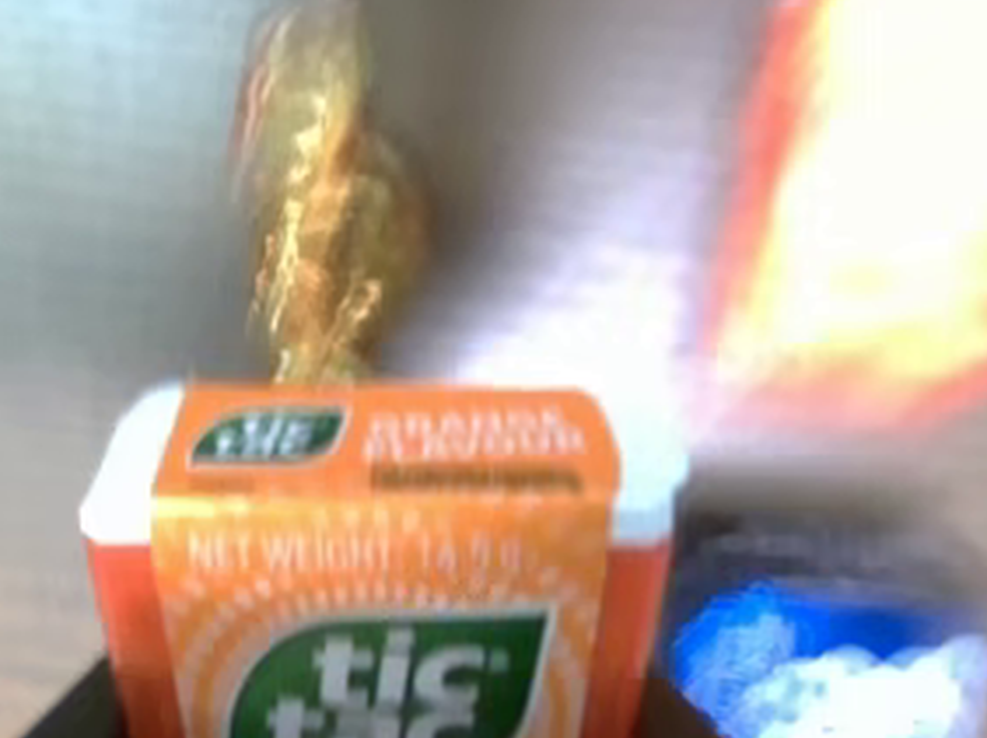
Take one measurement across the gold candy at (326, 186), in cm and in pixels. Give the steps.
Physical size: about 2.1 cm
Opposite edges: (244, 195), (411, 178)
Size in pixels = sqrt((411 - 244)^2 + (195 - 178)^2) = 168 px
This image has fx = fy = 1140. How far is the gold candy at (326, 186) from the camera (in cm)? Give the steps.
Distance = focal length * physical size / size in pixels = 1140 * 2.1 / 168 = 14.2 cm
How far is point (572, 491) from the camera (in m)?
0.065
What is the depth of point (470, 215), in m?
0.145
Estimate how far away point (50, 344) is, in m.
0.150
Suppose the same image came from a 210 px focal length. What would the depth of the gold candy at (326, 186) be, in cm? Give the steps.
Distance = focal length * physical size / size in pixels = 210 * 2.1 / 168 = 2.6 cm
